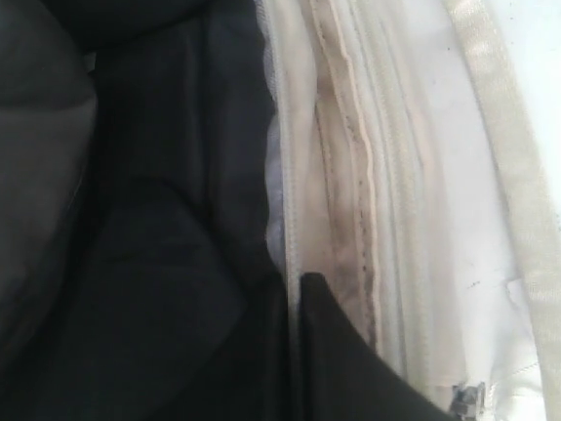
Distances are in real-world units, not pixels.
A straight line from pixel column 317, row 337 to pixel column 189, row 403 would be 0.027m long.
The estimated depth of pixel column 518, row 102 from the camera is 0.236m.
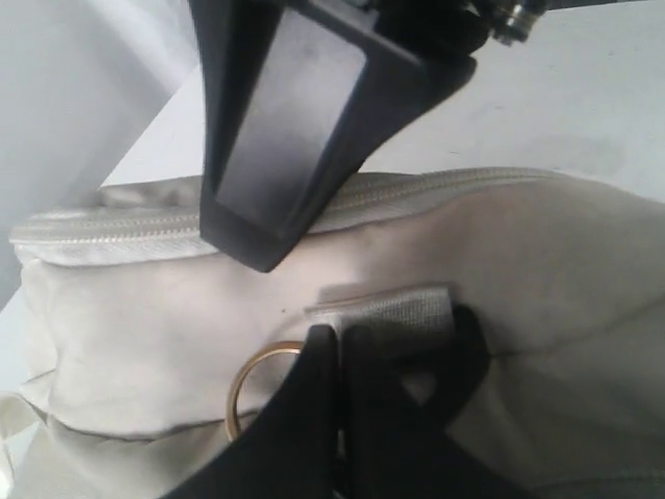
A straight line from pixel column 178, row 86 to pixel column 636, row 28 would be 0.498m long.
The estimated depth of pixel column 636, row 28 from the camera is 0.337m.
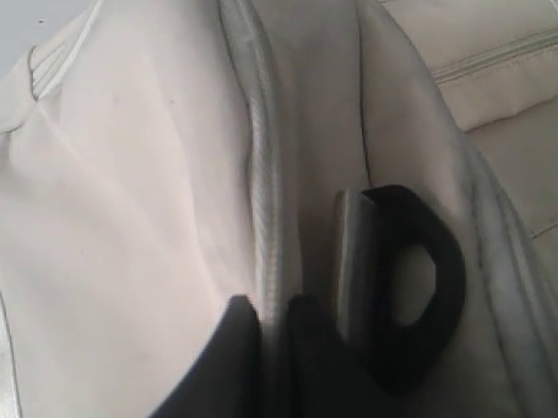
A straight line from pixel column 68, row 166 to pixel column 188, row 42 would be 0.118m long.
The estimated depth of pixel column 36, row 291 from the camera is 0.241m.
